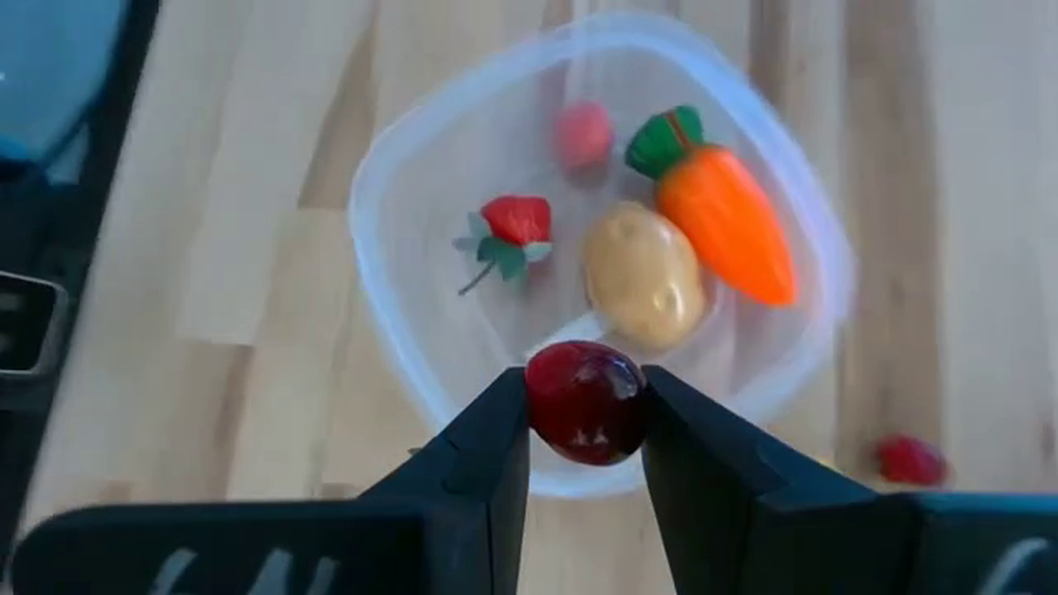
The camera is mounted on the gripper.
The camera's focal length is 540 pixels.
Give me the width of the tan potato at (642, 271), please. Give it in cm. Roughly 4.4cm
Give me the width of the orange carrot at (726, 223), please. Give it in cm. Roughly 3.2cm
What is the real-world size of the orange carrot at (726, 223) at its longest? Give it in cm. Roughly 9.0cm
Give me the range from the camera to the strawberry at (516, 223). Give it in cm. Roughly 22.0cm
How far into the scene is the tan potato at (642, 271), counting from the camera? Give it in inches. Roughly 7.7in
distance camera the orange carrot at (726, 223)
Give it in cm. Roughly 19.5cm
